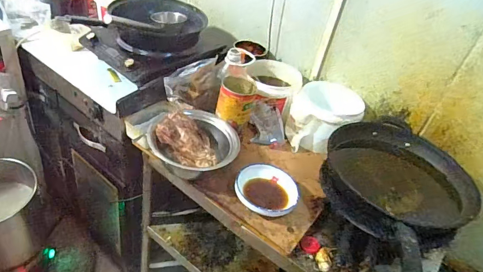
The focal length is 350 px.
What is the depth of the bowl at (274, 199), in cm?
91.1
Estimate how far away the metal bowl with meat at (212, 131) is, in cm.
96.8
